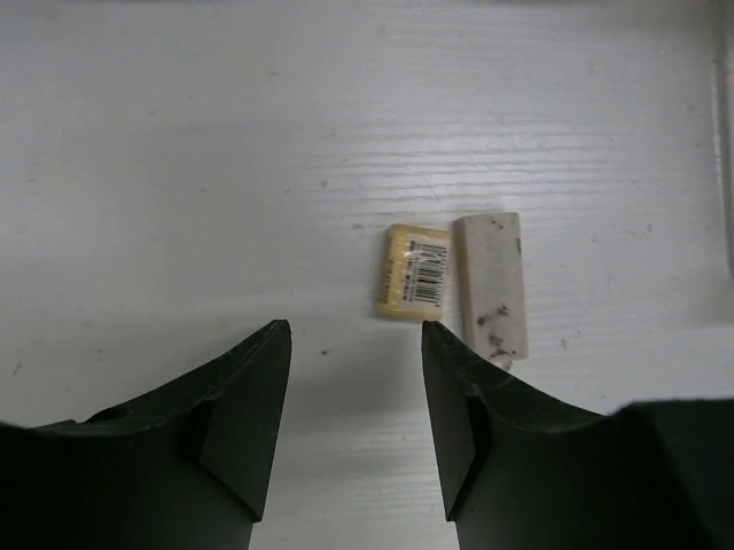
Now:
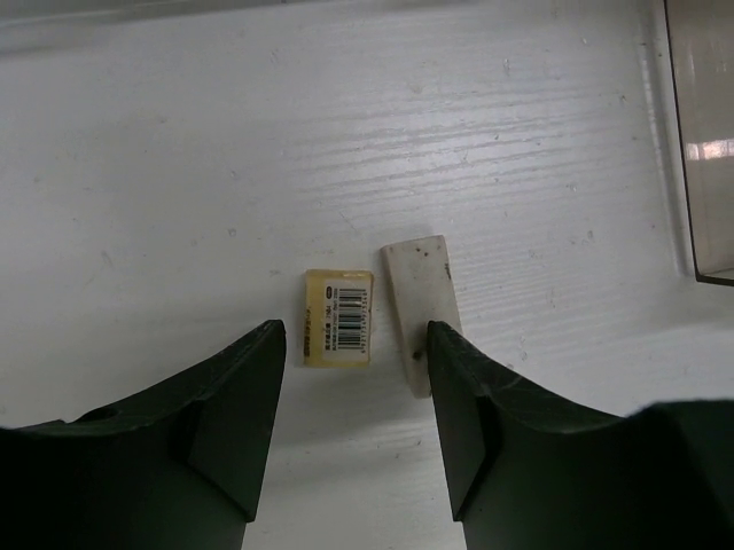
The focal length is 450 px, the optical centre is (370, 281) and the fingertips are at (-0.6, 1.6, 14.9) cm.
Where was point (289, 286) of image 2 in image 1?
[372, 239]
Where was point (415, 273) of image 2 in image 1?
[488, 243]
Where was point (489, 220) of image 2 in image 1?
[559, 203]
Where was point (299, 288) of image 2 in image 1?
[383, 241]
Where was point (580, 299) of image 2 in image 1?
[635, 287]
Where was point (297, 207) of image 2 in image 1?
[387, 169]
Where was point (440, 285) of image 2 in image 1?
[510, 258]
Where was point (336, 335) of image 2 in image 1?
[414, 287]
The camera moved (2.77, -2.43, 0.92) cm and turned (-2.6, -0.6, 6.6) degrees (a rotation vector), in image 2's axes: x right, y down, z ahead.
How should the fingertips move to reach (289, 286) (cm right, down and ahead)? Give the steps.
Match in image 1: (372, 239)
Lens distortion: small
Without the rotation = (372, 239) rotated by (2.6, 0.6, -6.6) degrees = (371, 218)
Disparity in x = 371 - 289 = 82 px
Pixels from centre = 371 - 370 = 1 px
Depth = (focal length · move right - pixels from centre · move ahead) / disparity = (450 · 2.77 - 1 · 0.92) / 82 = (1246.5 - 0.92) / 82 = 1245.58 / 82 = 15.2 cm
Right of the camera = (x - centre x) · depth / focal length = (289 - 370) · 15.2 / 450 = -2.7 cm
Down from the camera = (y - centre y) · depth / focal length = (286 - 281) · 15.2 / 450 = 0.2 cm
From the fingertips = (right, down, depth) - fingertips = (-2.7, 0.2, 15.2) - (-0.6, 1.6, 14.9) = (-2.1, -1.4, 0.3) cm
If I closed now, would that point be between the fingertips? maybe
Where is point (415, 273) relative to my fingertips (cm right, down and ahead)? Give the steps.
Match in image 1: (488, 243)
Lens distortion: small
Without the rotation = (488, 243) rotated by (2.6, 0.6, -6.6) degrees = (487, 209)
Disparity in x = 487 - 415 = 72 px
Pixels from centre = 487 - 370 = 117 px
Depth = (focal length · move right - pixels from centre · move ahead) / disparity = (450 · 2.77 - 117 · 0.92) / 72 = (1246.5 - 107.64) / 72 = 1138.86 / 72 = 15.8 cm
Right of the camera = (x - centre x) · depth / focal length = (415 - 370) · 15.8 / 450 = 1.6 cm
Down from the camera = (y - centre y) · depth / focal length = (273 - 281) · 15.8 / 450 = -0.3 cm
From the fingertips = (right, down, depth) - fingertips = (1.6, -0.3, 15.8) - (-0.6, 1.6, 14.9) = (2.2, -1.9, 0.9) cm
If I closed now, would that point be between the fingertips? no
